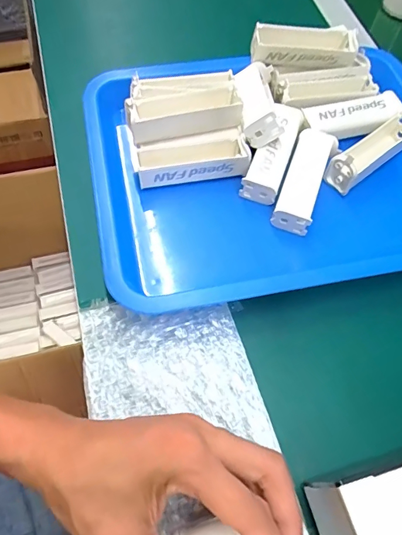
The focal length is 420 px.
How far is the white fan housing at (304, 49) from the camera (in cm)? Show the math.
Endpoints: (250, 46), (358, 49)
Physical span ≈ 10.8 cm
Span in the image = √((358 − 250)² + (49 − 46)²) = 108 px
Depth = focal length × physical span / span in the image = 420 × 10.8 / 108 = 42.0 cm
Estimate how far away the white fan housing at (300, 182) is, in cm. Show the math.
Endpoints: (321, 131), (286, 231)
Physical span ≈ 9.7 cm
Span in the image = √((321 − 286)² + (231 − 131)²) = 106 px
Depth = focal length × physical span / span in the image = 420 × 9.7 / 106 = 38.4 cm
